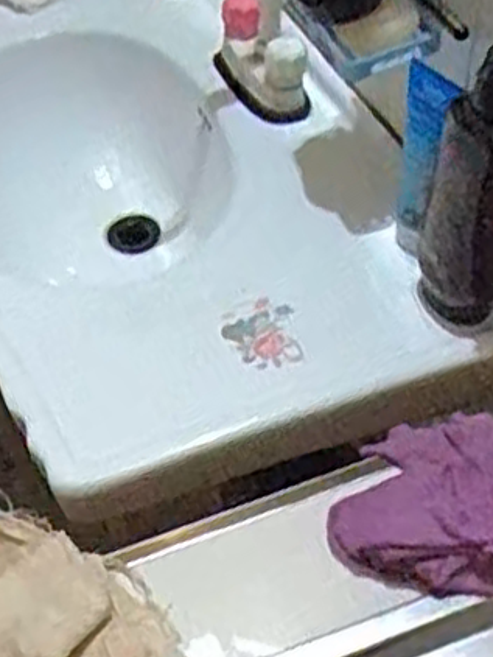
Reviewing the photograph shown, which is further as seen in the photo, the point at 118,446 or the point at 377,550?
the point at 118,446

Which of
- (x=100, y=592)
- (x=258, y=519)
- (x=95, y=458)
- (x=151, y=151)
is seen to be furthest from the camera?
(x=151, y=151)

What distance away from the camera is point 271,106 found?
0.910m

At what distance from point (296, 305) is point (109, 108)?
14.32 inches

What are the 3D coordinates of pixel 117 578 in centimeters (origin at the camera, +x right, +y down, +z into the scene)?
(-7.9, 15.2, 57.8)

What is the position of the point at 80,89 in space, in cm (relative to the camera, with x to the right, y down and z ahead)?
(-17.5, -25.0, 99.5)

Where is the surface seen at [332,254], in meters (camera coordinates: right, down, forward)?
(0.070, -0.061, 0.792)

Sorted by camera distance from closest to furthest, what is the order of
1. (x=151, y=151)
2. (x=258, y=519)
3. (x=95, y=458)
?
(x=258, y=519)
(x=95, y=458)
(x=151, y=151)

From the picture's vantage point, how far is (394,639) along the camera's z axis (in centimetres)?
55.6

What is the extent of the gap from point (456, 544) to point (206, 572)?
156mm

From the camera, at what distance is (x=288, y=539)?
613mm

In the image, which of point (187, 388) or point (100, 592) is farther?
point (187, 388)

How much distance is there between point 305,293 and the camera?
76.6 cm

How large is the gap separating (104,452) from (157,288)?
0.177 m

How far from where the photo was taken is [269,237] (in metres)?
0.811

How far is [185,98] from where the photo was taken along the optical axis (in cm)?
98.0

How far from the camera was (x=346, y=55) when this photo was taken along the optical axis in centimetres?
73.6

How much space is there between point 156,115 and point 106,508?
46.8 cm

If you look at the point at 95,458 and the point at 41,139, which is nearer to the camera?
the point at 95,458

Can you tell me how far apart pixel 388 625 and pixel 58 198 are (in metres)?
0.624

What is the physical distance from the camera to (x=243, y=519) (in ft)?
2.020

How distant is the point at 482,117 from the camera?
62.6 cm

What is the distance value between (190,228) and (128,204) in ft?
0.237
